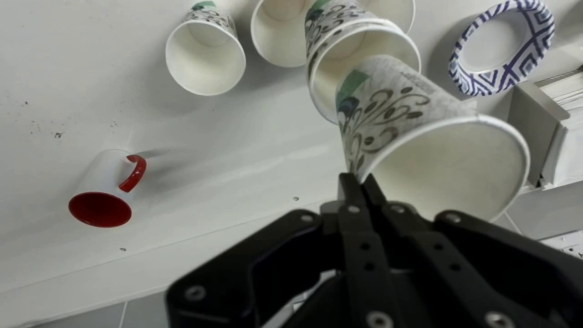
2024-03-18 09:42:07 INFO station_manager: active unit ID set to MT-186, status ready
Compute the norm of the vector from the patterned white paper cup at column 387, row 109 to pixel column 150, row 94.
44.1 centimeters.
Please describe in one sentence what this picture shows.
A black gripper is at the rim of a patterned paper cup above a white surface that also holds more paper cups, a small red and white mug, and a round item with a blue and white patterned rim.
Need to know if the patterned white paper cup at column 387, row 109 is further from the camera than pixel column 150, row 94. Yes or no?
No.
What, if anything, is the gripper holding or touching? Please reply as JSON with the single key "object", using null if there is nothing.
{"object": "patterned paper cup"}
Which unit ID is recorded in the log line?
The recorded unit ID is MT-186.
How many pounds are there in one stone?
14 pounds
